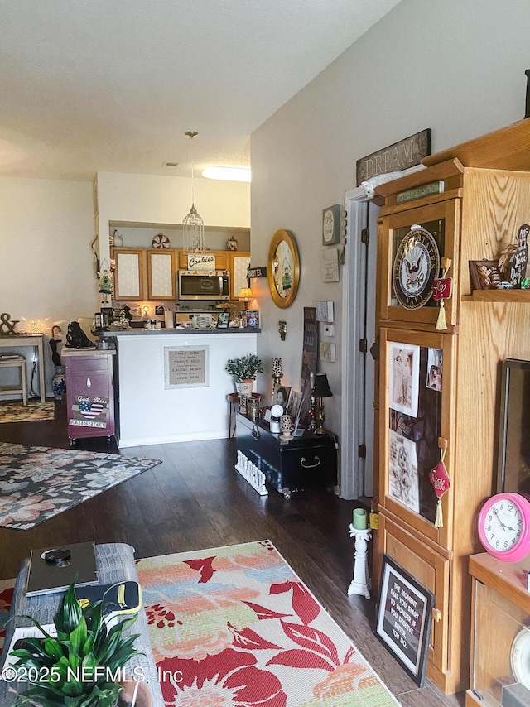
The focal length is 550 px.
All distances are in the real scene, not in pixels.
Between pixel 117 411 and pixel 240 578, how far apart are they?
328cm

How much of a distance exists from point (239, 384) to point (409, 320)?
11.3 ft

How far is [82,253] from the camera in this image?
26.6 feet

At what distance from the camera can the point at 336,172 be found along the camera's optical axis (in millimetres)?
3887

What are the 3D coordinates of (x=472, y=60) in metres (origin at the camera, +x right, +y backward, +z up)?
(0.95, -2.52, 1.34)

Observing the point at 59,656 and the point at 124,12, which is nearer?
the point at 59,656

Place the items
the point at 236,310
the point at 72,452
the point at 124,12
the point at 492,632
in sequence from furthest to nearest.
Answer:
the point at 236,310 > the point at 72,452 > the point at 124,12 > the point at 492,632

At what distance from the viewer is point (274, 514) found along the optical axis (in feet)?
12.0

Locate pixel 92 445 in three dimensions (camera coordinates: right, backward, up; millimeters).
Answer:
(-1706, -5441, -912)

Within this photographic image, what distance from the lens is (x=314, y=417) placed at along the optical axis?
4.06m

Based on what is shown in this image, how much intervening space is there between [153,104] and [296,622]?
13.5 ft

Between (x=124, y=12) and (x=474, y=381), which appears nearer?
(x=474, y=381)

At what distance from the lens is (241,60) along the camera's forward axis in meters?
3.83

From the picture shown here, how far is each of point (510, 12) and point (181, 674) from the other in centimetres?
296

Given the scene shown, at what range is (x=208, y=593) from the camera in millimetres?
2672

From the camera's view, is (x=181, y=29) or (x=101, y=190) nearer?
(x=181, y=29)

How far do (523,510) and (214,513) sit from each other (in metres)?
2.33

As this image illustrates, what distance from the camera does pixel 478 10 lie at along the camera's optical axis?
246cm

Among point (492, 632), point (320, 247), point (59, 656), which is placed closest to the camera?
point (59, 656)

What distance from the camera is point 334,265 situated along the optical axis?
3.94 m

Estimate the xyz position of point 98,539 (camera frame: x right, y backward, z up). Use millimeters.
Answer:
(-995, -3285, -1109)

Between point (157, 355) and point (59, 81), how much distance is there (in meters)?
2.47

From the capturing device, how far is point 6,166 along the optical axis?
6977 millimetres
